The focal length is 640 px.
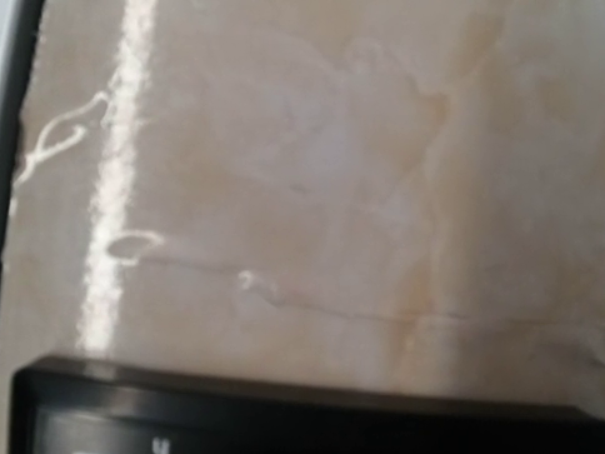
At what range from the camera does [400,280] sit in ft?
0.43

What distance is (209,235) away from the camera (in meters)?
0.13

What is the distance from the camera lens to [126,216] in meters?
0.13

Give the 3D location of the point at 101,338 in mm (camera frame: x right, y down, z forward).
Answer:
(-42, 23, 128)

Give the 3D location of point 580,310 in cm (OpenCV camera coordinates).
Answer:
(6.0, 1.8, 13.1)

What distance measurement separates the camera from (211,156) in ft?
0.43

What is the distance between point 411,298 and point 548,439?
0.127ft

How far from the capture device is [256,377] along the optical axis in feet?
0.42

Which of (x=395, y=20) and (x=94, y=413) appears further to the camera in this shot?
(x=395, y=20)

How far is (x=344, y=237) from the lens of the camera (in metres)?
0.13

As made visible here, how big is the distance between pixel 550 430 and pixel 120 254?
0.09 meters

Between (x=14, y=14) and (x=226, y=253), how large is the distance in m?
0.07

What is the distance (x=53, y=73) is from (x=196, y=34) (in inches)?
1.28

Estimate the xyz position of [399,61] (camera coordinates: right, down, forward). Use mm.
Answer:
(21, -35, 132)

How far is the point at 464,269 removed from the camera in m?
0.13

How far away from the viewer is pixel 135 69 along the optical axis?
5.16 inches

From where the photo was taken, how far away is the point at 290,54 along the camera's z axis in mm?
132

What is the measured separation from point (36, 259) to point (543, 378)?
0.11 metres

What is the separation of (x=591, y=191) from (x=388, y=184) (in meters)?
0.04
